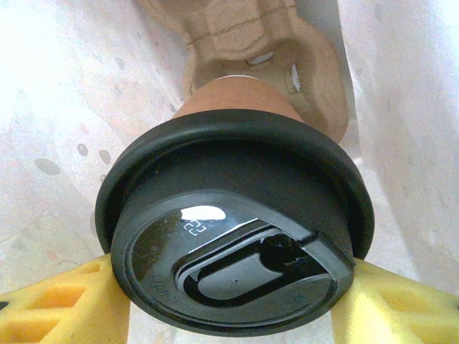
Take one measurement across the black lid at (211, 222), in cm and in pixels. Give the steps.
Real size ≈ 8.7 cm
Opposite edges: (96, 222), (372, 222)
Size in the image = 372 - 96 = 276 px
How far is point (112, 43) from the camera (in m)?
0.23
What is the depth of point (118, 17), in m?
0.22
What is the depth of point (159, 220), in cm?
7.2
